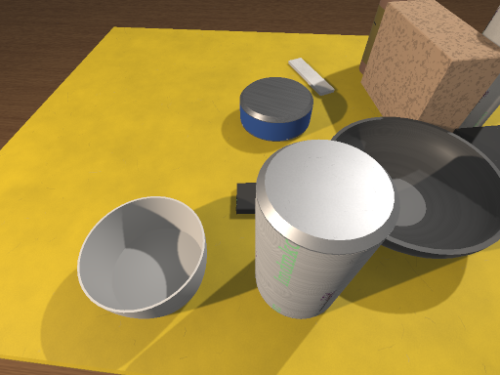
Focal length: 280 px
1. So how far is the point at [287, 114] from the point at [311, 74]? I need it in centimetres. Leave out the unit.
14.1
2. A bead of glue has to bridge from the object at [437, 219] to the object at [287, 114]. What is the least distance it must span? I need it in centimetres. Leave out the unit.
4.7
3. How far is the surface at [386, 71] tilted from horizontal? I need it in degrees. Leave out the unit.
90
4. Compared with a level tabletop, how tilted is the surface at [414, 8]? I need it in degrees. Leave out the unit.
0
